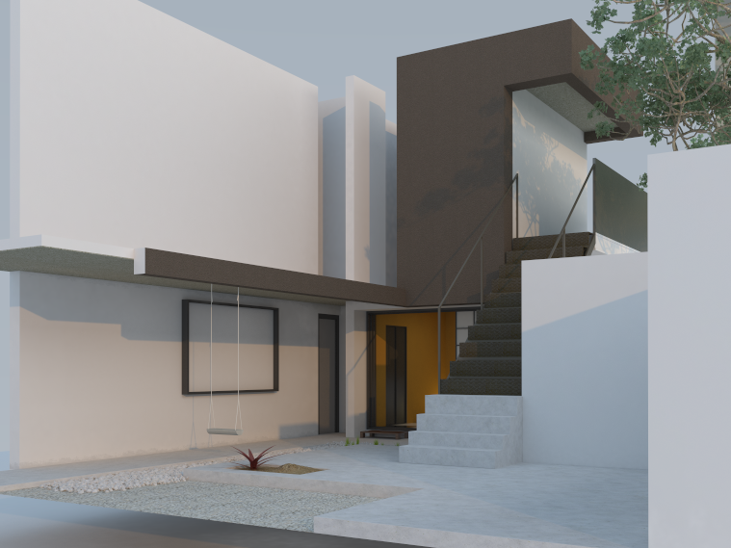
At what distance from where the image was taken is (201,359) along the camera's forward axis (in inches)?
464

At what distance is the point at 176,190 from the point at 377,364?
14.7ft

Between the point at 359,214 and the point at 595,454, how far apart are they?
20.9ft

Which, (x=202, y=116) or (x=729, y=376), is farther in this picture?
(x=202, y=116)

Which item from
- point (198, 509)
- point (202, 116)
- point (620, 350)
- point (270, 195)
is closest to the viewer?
point (198, 509)

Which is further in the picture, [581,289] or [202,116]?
[202,116]

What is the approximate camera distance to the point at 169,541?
28.4ft

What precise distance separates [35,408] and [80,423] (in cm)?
64

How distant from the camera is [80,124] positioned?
1043 centimetres

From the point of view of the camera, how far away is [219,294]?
481 inches

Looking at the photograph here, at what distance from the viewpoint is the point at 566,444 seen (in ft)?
29.5

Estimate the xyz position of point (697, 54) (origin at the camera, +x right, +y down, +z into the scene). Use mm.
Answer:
(3583, -2354, 9362)

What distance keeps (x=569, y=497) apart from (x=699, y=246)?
2.82 m

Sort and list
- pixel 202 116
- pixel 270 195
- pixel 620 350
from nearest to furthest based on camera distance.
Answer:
1. pixel 620 350
2. pixel 202 116
3. pixel 270 195

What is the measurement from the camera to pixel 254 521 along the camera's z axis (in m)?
6.29

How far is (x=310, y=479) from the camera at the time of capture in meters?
7.88

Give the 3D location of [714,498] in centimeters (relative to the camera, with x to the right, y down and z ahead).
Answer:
(188, 121, 445)

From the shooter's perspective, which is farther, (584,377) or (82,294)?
(82,294)

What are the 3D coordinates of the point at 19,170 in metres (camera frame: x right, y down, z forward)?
(-3.81, -1.12, 9.68)

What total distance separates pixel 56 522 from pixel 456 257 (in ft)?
20.9

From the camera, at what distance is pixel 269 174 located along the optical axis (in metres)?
13.4

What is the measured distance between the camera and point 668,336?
467cm

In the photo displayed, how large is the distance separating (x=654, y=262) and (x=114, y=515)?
782 cm
